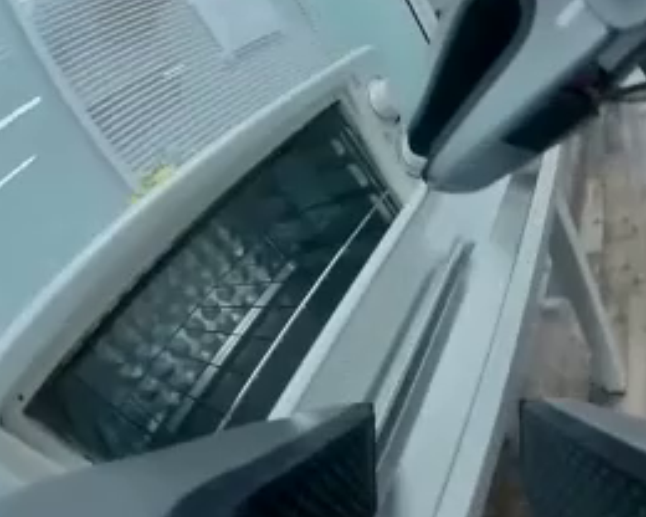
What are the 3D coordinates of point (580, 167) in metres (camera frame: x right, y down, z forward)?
(1.238, -0.433, 1.500)

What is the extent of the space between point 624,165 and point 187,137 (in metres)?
1.79

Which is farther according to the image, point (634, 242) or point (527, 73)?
point (634, 242)

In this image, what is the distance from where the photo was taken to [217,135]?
121.5 cm

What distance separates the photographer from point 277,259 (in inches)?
21.39

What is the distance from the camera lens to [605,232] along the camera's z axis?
114.6 centimetres

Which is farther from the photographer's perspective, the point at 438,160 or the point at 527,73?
the point at 438,160

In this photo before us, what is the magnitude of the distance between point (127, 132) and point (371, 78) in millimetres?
945

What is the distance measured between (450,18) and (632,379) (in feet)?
3.53

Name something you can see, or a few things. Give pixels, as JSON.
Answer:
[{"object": "dropped door", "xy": [426, 344]}]

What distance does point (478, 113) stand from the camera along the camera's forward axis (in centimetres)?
11.2

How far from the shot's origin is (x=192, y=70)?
1.16 metres

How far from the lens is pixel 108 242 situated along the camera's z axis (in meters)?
0.20

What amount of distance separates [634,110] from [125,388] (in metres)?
2.43

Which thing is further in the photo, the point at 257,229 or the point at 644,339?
the point at 644,339

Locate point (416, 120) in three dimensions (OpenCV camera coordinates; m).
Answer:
(0.041, -0.064, 0.161)

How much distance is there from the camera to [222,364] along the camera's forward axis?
1.523 feet

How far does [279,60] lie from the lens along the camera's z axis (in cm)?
137.3
